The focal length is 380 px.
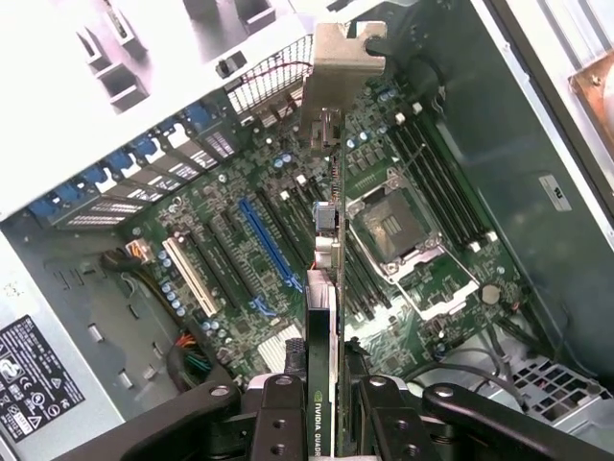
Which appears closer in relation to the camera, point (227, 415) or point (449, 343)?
point (227, 415)

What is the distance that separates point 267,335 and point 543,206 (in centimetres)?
27.3

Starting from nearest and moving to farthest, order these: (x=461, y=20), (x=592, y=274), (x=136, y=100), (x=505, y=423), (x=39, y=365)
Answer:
(x=505, y=423) → (x=39, y=365) → (x=461, y=20) → (x=592, y=274) → (x=136, y=100)

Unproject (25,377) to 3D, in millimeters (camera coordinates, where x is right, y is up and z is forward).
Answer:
(-174, -89, 232)

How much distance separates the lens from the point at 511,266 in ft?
1.28

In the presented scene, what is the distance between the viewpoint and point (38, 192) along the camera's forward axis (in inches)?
8.86

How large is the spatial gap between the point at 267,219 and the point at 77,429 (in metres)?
0.23

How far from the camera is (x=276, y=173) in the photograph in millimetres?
379

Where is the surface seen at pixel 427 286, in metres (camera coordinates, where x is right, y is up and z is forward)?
(0.124, -0.053, 0.387)

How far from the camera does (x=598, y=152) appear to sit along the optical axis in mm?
416

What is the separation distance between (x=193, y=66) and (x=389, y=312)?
12.76 inches

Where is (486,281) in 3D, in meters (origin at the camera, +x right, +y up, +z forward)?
(0.187, -0.049, 0.389)

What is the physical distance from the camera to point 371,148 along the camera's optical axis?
1.253 feet

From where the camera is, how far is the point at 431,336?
383 mm

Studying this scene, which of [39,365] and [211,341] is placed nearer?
[39,365]

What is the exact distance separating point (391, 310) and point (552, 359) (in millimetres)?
177

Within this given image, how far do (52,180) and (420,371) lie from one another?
35.8 centimetres

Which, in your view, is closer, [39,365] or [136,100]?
[39,365]

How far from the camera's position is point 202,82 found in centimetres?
22.7

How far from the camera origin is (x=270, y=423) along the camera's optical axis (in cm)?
8.3

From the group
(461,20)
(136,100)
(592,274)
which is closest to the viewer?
(461,20)

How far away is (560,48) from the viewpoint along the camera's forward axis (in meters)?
0.41

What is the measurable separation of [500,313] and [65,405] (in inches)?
15.26
